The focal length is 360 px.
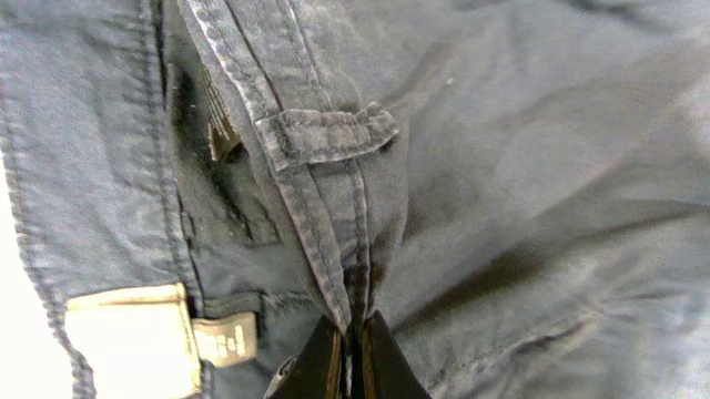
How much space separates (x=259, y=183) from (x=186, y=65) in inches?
1.89

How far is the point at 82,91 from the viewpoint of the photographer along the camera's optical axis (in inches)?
4.60

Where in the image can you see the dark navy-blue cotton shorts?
(500, 166)

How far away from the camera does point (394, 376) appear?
6.1cm

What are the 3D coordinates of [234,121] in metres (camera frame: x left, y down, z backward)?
(0.043, -0.028, -0.126)

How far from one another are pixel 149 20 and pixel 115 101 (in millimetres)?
30

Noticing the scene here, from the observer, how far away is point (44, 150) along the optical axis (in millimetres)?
113

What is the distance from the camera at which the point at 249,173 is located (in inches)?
5.12

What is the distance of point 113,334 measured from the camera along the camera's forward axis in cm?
11.8

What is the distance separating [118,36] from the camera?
120 millimetres

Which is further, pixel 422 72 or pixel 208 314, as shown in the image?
pixel 422 72

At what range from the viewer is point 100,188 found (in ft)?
0.38

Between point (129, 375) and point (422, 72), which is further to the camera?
point (422, 72)

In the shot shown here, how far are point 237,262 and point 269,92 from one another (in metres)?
0.06

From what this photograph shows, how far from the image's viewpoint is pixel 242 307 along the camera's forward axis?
13.0 centimetres

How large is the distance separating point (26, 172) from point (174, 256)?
5.1cm

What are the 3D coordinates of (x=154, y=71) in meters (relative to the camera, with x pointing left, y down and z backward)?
(0.069, -0.044, -0.123)

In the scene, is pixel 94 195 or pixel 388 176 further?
pixel 388 176

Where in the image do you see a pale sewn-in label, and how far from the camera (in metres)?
(127, 339), 0.119 metres
